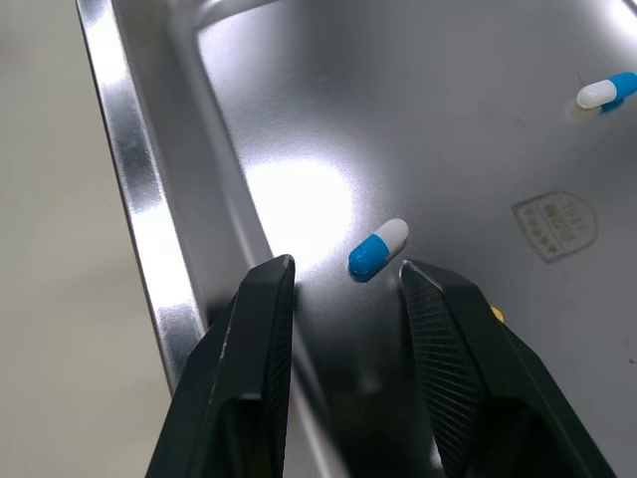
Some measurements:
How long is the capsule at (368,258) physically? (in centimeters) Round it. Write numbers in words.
two centimetres
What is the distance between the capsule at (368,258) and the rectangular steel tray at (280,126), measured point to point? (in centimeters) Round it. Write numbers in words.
five centimetres
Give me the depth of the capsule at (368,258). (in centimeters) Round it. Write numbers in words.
eleven centimetres
